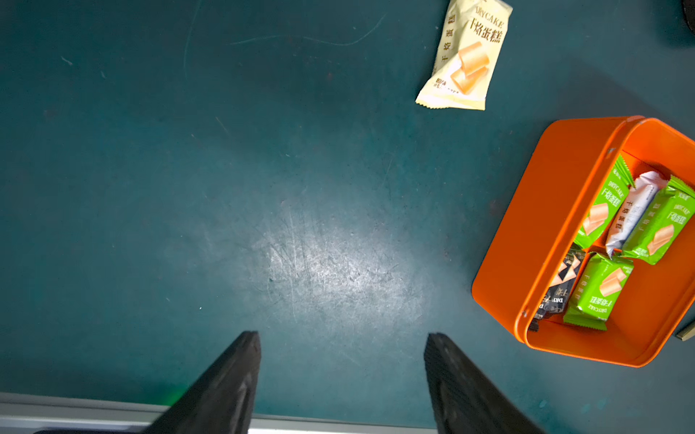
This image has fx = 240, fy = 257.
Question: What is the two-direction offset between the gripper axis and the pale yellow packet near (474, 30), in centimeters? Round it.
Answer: right 9 centimeters / up 12 centimeters

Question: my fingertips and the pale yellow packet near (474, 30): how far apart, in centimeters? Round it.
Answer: 20 centimeters

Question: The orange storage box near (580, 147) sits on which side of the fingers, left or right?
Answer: right

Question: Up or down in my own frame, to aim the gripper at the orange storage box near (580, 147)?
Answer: up

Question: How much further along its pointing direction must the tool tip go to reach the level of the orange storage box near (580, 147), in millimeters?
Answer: 125 millimeters

